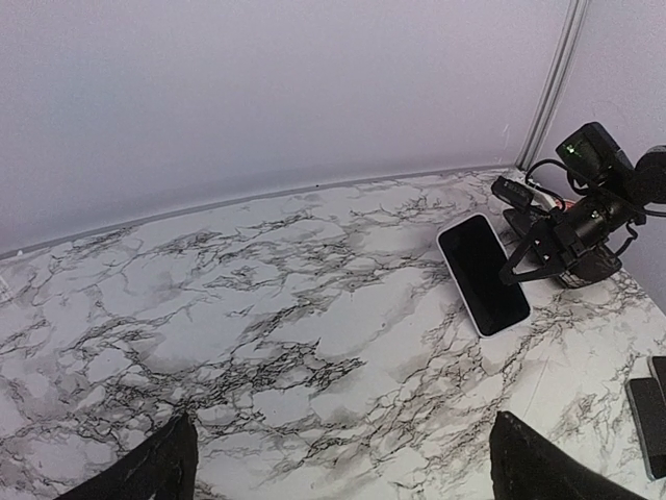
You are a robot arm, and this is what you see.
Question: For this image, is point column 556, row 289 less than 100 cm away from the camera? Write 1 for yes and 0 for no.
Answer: 1

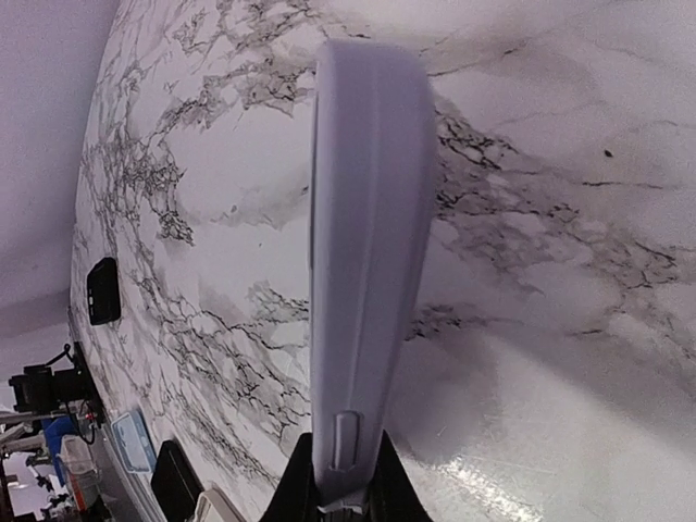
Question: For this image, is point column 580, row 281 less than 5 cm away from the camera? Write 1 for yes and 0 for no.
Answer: 0

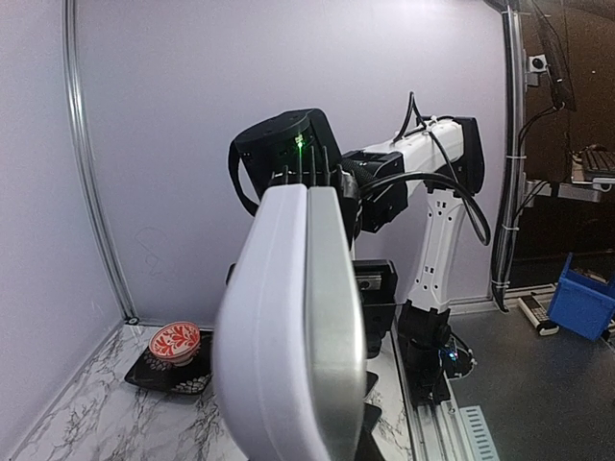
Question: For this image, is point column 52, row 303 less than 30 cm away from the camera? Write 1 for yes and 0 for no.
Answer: 0

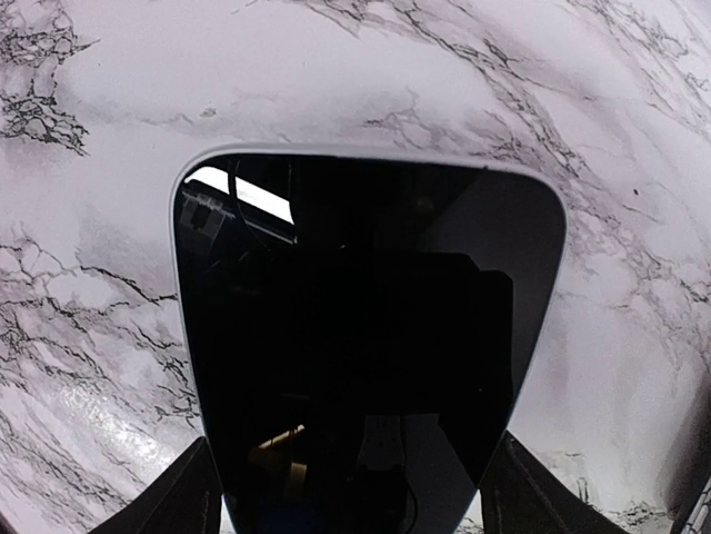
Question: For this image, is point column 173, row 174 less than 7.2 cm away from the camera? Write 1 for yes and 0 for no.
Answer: 0

